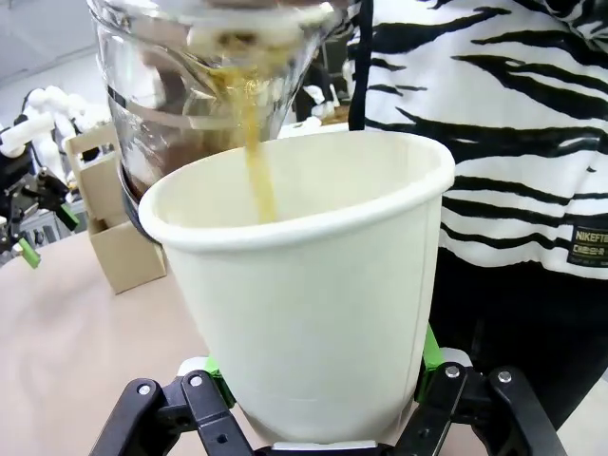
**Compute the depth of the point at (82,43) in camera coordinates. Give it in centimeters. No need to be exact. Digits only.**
405

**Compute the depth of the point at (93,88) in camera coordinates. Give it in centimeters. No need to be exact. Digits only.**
466

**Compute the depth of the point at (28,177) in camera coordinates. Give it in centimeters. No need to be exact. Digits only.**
35

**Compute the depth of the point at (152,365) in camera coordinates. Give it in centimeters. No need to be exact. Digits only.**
30

